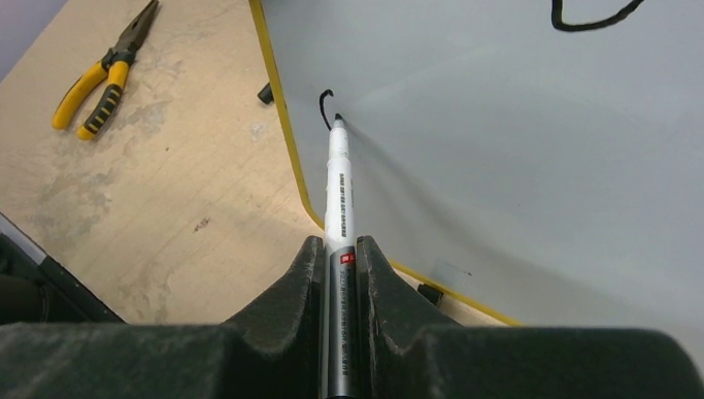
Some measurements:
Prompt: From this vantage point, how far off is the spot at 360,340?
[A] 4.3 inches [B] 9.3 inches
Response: [A] 4.3 inches

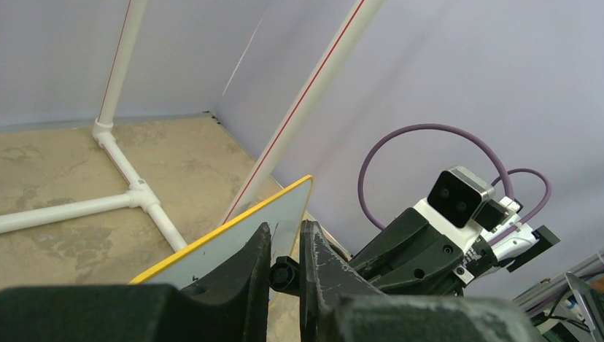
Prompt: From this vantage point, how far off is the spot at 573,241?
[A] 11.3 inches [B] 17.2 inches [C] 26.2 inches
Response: [C] 26.2 inches

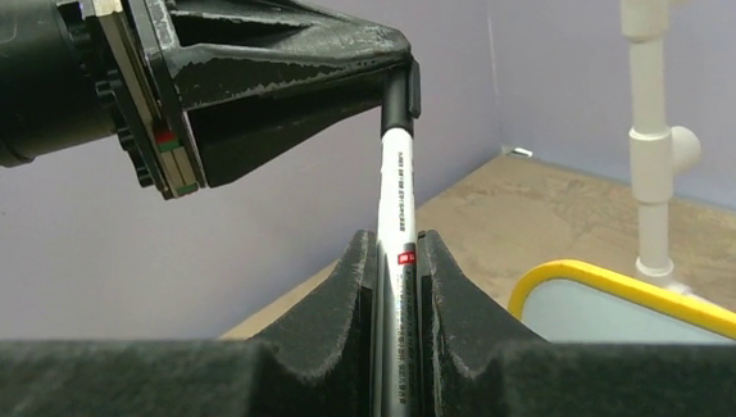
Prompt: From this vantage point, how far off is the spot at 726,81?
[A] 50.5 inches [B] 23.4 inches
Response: [B] 23.4 inches

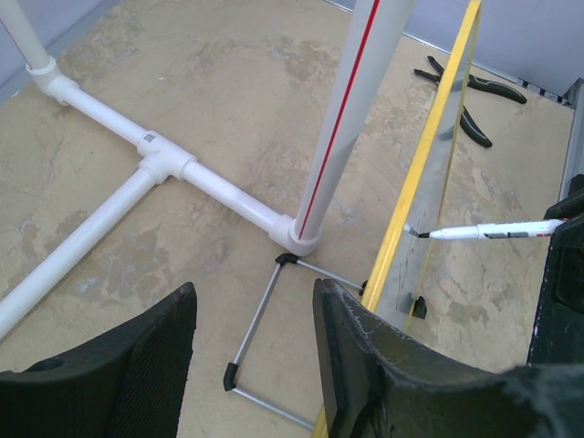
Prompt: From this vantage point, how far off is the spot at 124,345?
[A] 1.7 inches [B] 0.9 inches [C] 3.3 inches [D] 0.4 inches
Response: [C] 3.3 inches

